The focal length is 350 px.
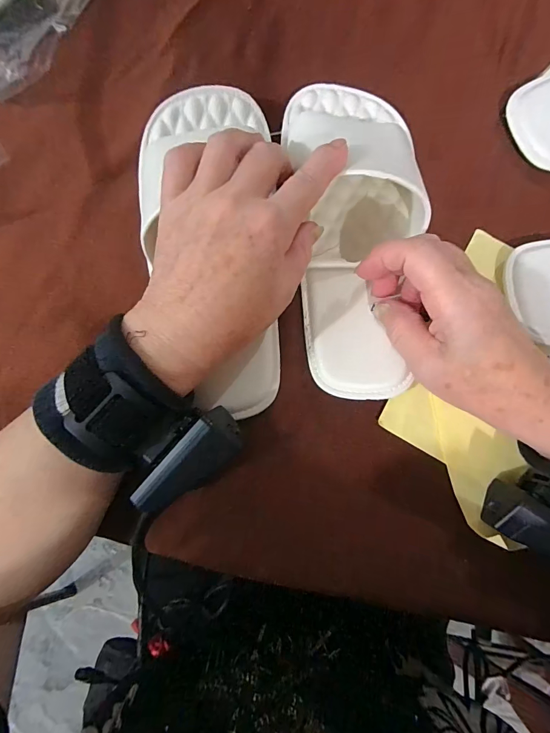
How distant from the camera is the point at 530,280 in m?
0.251

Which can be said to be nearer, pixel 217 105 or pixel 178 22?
pixel 217 105

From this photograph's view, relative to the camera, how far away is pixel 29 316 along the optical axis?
24.8cm

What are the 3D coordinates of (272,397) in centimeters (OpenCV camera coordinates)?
(-0.1, 2.1, 23.7)

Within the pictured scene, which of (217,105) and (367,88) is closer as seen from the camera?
(217,105)

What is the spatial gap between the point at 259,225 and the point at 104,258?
148mm

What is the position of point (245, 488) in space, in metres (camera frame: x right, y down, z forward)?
(-0.020, 0.081, 0.235)

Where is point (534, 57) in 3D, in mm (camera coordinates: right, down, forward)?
(214, -255, 292)

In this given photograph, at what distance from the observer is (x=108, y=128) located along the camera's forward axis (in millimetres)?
274

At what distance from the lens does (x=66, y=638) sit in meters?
0.963

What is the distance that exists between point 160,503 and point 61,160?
0.858 feet

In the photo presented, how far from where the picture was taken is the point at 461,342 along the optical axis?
187 millimetres

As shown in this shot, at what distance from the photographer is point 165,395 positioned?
181 millimetres

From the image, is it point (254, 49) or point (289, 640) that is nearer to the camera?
point (254, 49)

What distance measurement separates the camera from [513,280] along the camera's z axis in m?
0.253

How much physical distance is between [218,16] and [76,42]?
0.117 m

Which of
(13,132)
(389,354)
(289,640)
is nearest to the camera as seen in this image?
(389,354)

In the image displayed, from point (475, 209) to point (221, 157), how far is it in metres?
0.207

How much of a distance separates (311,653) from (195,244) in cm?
37.0

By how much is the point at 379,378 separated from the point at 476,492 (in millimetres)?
99

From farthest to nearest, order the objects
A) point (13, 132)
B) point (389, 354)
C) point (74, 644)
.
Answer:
point (74, 644) → point (13, 132) → point (389, 354)

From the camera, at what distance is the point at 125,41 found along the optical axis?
28.5 cm

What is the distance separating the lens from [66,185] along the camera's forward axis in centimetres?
26.5
